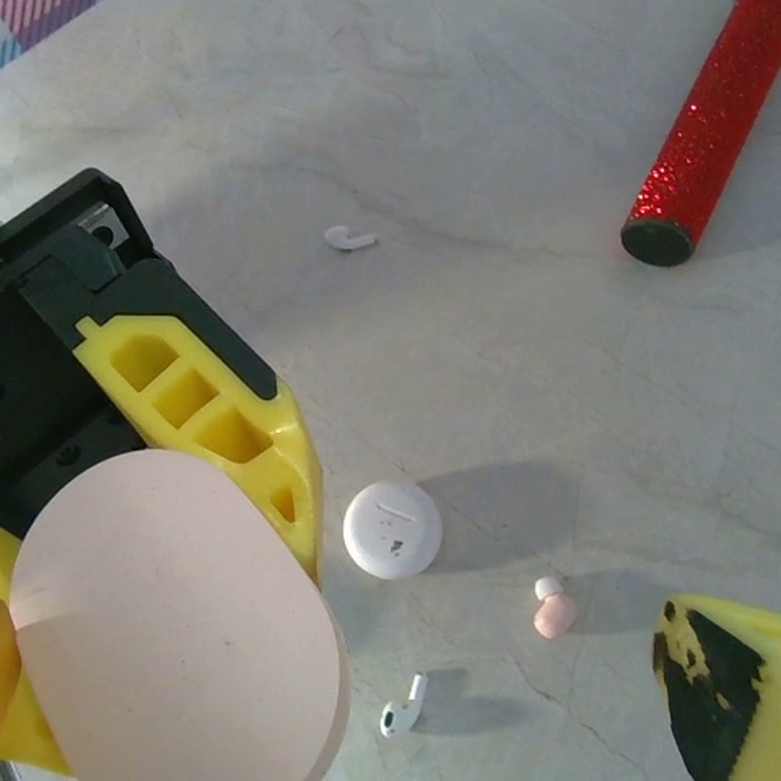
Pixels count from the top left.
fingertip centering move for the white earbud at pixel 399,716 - Right: 3.3 centimetres, then down: 19.2 centimetres.
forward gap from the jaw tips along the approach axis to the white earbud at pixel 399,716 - 13.0 centimetres.
